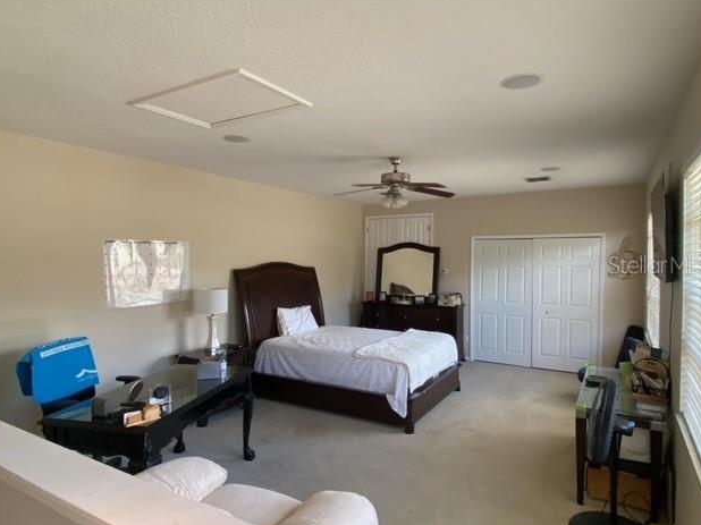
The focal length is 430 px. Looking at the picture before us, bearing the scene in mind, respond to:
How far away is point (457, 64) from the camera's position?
2020 millimetres

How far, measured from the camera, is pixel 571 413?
4429 millimetres

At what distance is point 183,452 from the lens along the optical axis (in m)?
3.51

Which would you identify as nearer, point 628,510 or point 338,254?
point 628,510

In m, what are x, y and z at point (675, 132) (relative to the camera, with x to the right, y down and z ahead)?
(2.14, -0.86, 2.80)

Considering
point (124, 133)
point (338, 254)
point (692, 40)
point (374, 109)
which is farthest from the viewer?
point (338, 254)

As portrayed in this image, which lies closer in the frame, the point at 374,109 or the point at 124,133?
the point at 374,109

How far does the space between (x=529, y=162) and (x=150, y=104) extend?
3.33m

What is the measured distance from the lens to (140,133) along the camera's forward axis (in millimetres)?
3184

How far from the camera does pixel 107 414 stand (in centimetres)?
246

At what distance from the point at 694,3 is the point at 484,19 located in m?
0.73

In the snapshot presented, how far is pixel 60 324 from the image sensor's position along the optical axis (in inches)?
137

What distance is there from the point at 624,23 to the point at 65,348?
12.1 feet

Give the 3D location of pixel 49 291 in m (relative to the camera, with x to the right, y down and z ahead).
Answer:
(-2.39, 0.23, 3.39)

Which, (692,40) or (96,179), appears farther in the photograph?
(96,179)

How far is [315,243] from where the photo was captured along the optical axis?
6471mm

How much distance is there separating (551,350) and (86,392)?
5.65 meters

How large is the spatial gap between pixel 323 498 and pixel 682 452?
1.87 m

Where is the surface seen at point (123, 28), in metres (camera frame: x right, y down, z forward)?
(-0.91, -0.94, 1.72)

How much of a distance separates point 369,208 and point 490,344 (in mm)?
3004

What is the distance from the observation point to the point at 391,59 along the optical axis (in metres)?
1.98

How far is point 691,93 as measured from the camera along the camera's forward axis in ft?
7.25

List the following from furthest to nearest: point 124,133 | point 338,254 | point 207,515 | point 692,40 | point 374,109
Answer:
point 338,254 > point 124,133 > point 374,109 > point 692,40 > point 207,515
